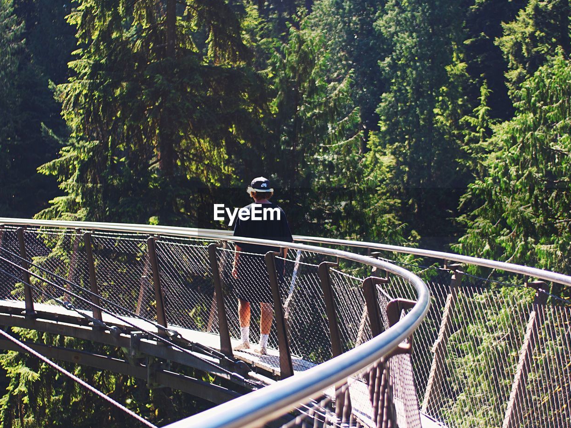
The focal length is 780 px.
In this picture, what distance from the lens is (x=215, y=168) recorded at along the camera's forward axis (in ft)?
70.7

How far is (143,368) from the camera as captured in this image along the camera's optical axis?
840cm

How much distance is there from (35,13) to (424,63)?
21799 millimetres

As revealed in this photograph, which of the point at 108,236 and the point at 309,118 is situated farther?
the point at 309,118

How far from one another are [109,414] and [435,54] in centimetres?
3097

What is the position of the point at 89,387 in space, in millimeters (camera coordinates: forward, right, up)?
(5982, -1496, -1323)

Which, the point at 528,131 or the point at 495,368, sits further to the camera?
the point at 528,131

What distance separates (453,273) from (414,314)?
95.4 inches

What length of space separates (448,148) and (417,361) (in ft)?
121

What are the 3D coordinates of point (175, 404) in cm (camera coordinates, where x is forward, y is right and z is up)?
(1909, -268, -464)

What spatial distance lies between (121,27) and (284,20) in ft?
111

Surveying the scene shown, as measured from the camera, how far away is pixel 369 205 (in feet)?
78.9

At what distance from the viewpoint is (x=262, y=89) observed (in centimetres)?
2151

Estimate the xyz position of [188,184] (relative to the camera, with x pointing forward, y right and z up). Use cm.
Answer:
(2060, -255, 78)

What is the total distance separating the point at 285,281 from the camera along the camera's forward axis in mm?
6310

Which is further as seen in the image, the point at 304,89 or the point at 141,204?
the point at 304,89

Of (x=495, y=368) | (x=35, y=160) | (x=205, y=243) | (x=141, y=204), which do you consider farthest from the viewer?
(x=35, y=160)

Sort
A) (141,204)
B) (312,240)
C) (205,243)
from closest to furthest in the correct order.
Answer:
(312,240)
(205,243)
(141,204)

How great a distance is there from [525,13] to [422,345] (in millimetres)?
36215

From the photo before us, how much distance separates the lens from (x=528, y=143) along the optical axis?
2364 centimetres

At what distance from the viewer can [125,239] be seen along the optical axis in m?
7.75

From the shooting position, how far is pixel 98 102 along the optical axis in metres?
20.8

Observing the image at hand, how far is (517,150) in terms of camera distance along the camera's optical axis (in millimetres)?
24048
